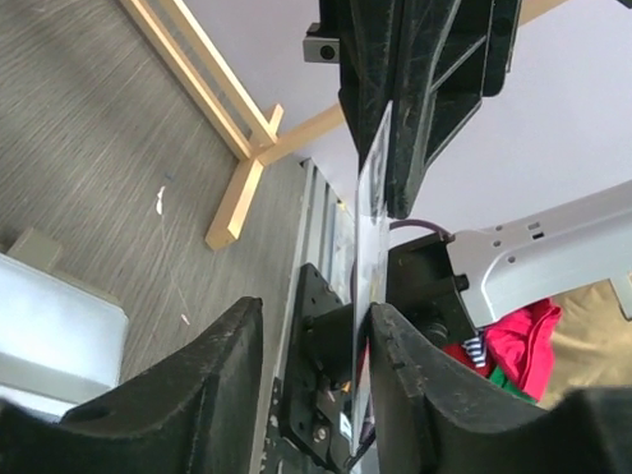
point (538, 63) distance from lens	63.9 centimetres
which farther point (335, 247) vs point (192, 252)	Point (335, 247)
point (593, 165) distance from viewpoint	72.0 centimetres
more remote of point (9, 228) and point (561, 161)	Point (561, 161)
point (198, 349) camera depth	10.6 centimetres
